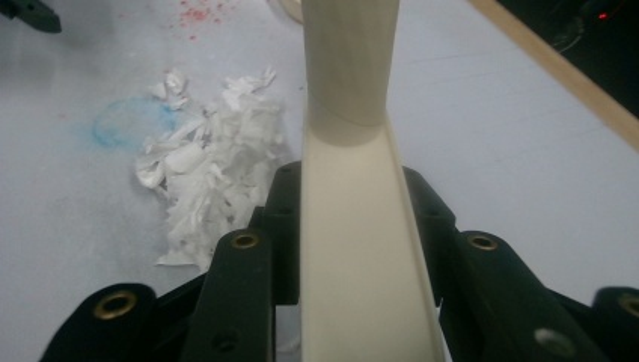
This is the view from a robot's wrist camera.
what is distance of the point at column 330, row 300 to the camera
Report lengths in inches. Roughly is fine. I'd estimate 3 inches.
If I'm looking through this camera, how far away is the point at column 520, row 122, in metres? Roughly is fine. Roughly 0.28 metres from the viewpoint.
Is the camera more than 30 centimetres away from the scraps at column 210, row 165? no
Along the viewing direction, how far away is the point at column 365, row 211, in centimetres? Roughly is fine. Close to 8 centimetres.
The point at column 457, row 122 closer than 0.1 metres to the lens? no
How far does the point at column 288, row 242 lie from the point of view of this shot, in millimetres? Approximately 79 millimetres.
